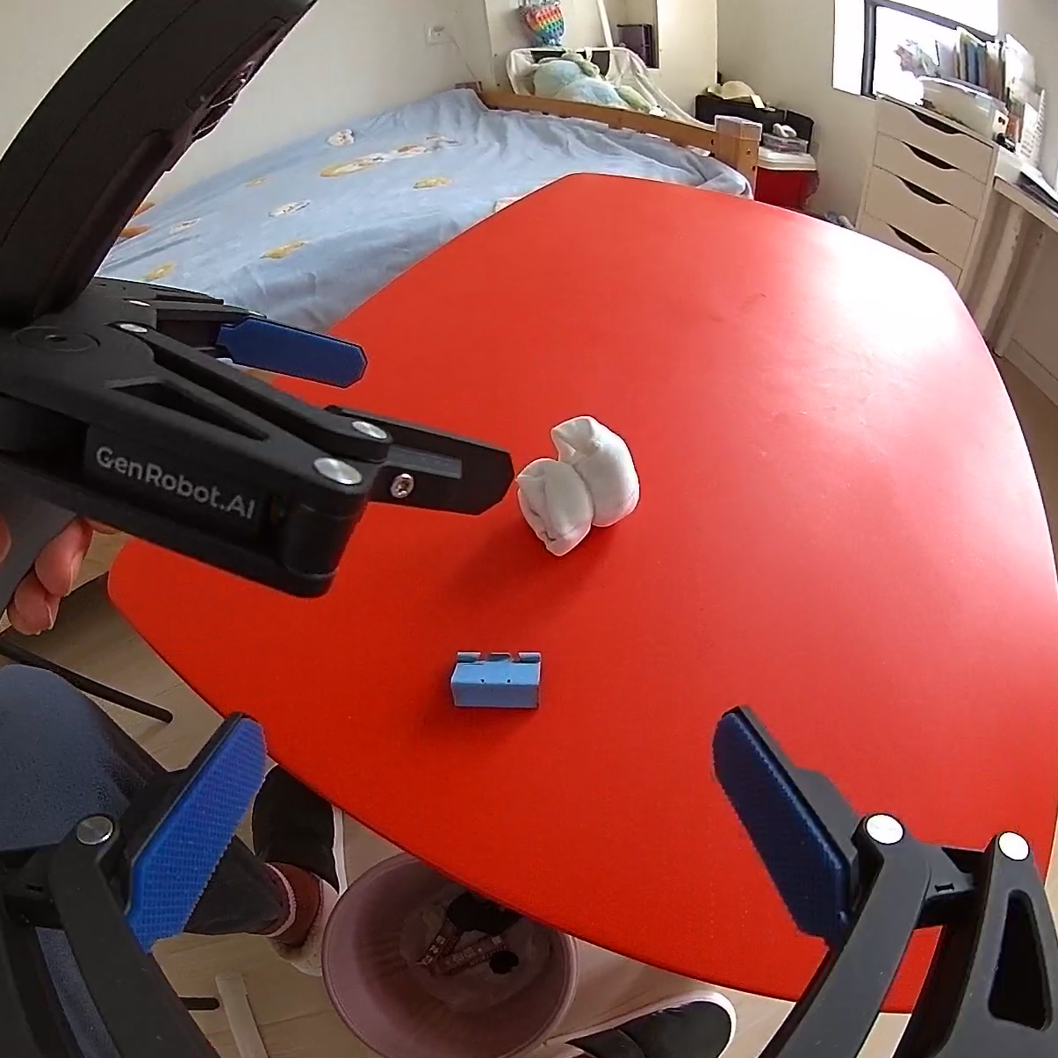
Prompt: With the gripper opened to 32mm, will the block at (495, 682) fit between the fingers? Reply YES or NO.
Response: YES

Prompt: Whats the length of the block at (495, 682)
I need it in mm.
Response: Estimated 32mm.

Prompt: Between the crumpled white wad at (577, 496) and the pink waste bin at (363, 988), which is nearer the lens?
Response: That's the crumpled white wad.

